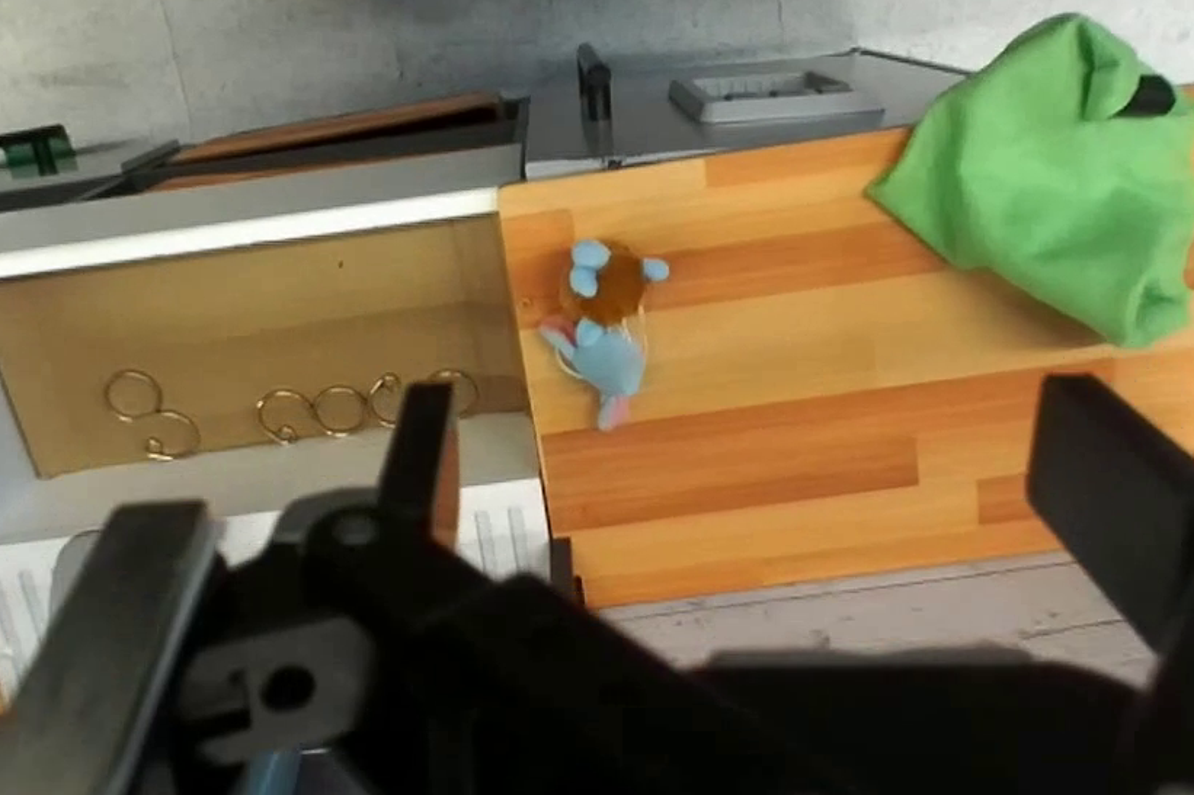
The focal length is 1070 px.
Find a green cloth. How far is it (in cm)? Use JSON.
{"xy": [1062, 185], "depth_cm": 48.8}
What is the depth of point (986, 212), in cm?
48.7
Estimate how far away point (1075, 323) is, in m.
0.542
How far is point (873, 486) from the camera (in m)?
0.576
